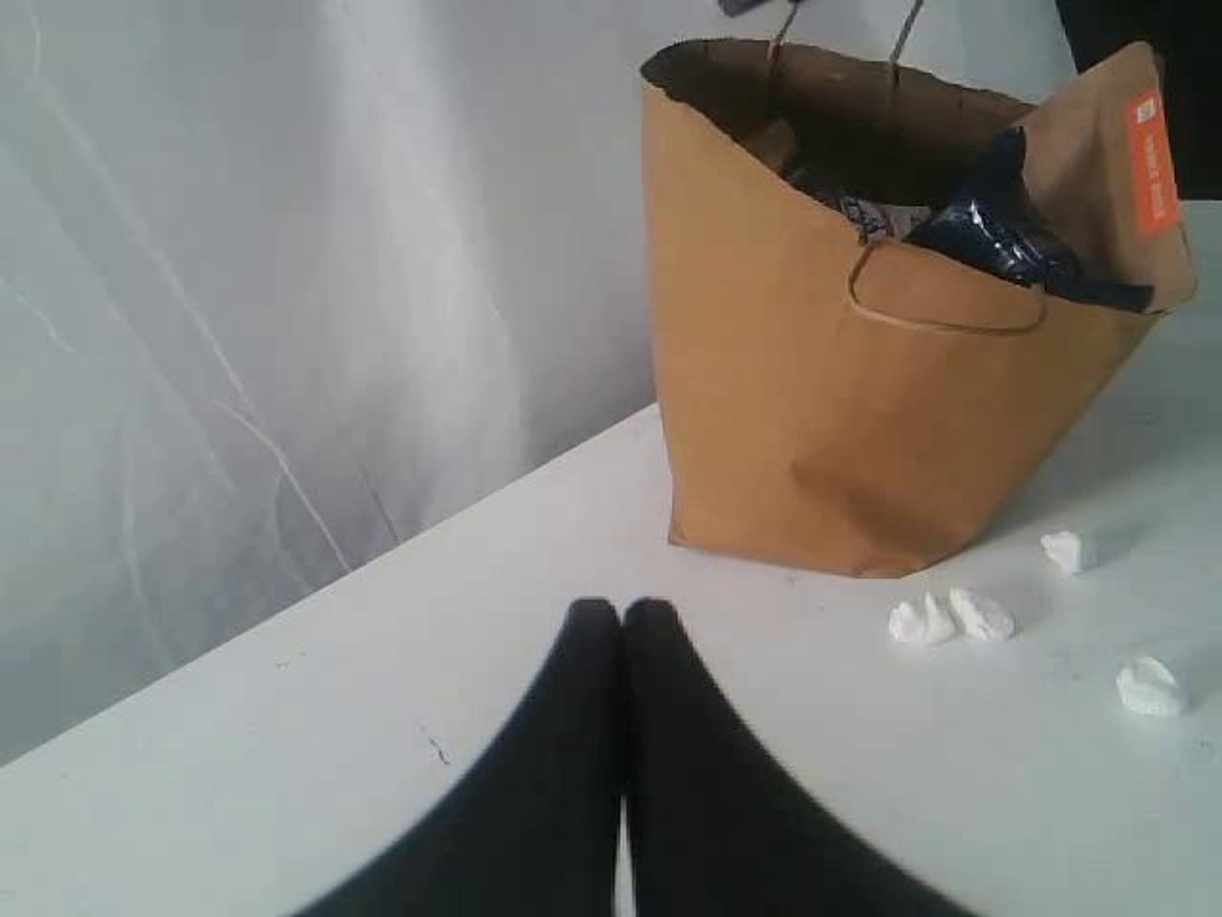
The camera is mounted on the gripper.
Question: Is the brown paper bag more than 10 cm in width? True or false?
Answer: True

